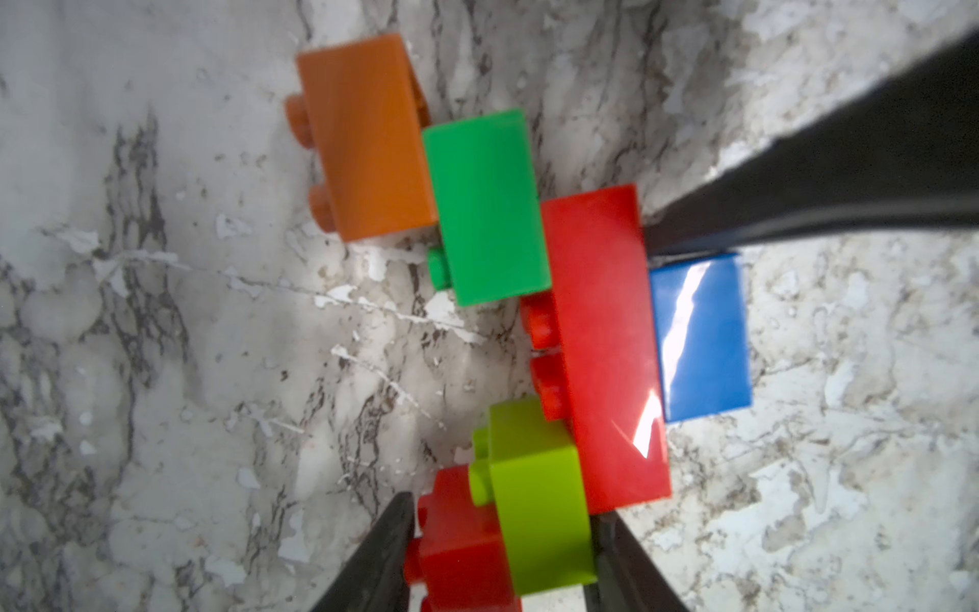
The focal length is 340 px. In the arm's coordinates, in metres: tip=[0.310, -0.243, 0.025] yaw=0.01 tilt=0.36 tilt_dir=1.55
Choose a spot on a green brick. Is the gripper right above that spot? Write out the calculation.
Green brick: at (525, 470)
Where the gripper would land: (494, 506)
Offset right in the picture ≈ 0.006 m
Offset up in the picture ≈ 0.022 m
Picture right, in the arm's axes = (cos(yaw), sin(yaw)) = (cos(0.01), sin(0.01)) = (1.000, 0.010)
Picture up, in the arm's axes = (-sin(yaw), cos(yaw)) = (-0.010, 1.000)
Move = offset right · picture right + offset up · picture up = 0.006 · (1.000, 0.010) + 0.022 · (-0.010, 1.000) = (0.006, 0.022) m
New position = tip + move = (0.310, -0.243) + (0.006, 0.022) = (0.316, -0.221) m
Length of the move = √(0.006² + 0.022²) = 0.023 m
Lined up (within 0.02 m)? 0.023 ≥ 0.02, so no
